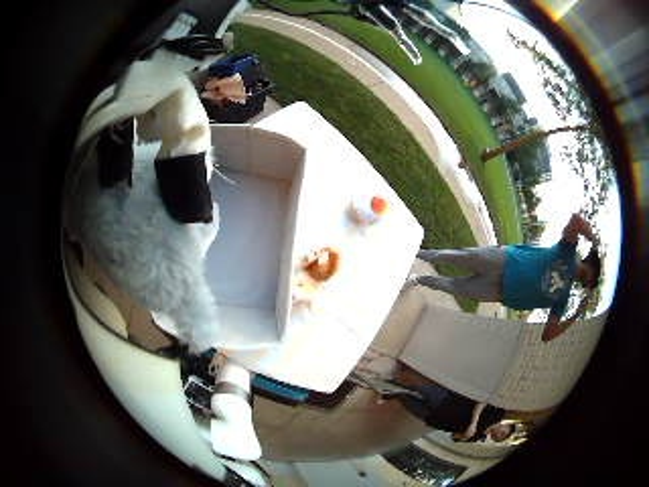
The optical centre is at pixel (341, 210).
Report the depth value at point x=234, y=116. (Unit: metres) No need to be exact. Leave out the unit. 0.84
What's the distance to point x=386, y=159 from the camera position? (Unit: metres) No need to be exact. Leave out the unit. 1.62
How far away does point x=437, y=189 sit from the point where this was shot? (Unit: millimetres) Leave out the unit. 1996
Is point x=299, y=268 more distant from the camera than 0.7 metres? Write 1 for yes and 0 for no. 0
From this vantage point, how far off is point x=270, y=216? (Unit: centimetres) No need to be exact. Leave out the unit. 35
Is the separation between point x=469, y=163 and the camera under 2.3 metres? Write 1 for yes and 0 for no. 0
